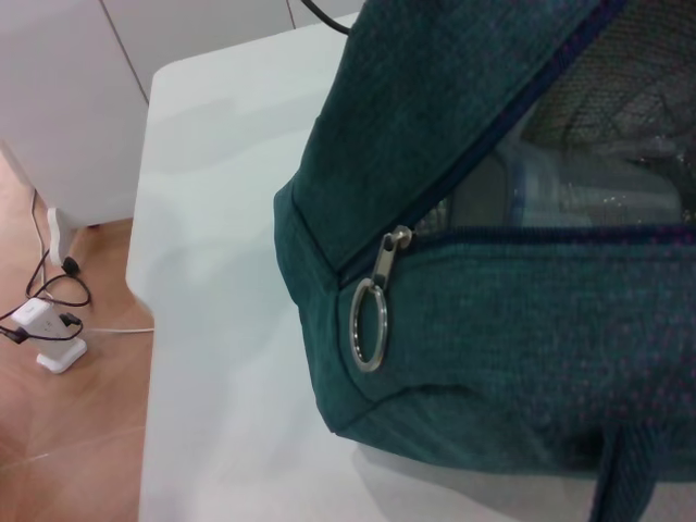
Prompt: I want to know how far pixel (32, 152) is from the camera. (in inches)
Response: 66.1in

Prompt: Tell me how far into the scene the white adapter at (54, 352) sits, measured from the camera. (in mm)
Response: 1456mm

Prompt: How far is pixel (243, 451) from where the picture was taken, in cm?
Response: 34.5cm

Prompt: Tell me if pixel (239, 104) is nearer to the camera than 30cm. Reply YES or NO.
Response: NO

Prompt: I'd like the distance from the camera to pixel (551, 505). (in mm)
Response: 297mm

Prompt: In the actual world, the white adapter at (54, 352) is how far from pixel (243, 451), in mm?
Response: 1266mm

